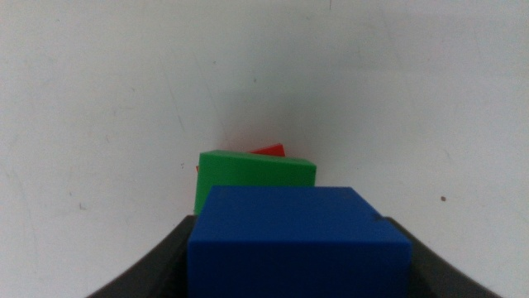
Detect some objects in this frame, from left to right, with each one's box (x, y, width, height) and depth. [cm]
green block: [194, 150, 123, 64], 18.8 cm
red block: [250, 143, 35, 13], 26.1 cm

